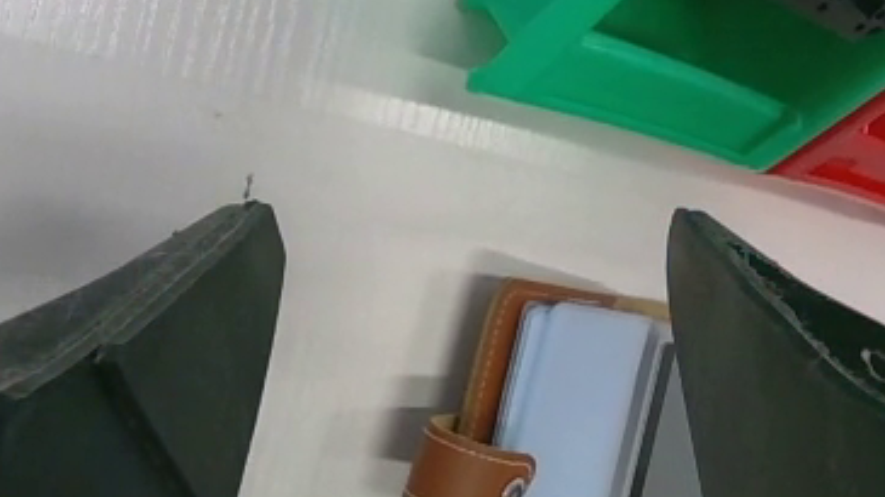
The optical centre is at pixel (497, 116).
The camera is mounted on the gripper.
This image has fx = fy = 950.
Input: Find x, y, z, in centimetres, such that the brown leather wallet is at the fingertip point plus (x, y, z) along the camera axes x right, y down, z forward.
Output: (-0.3, 7.7, 9.1)
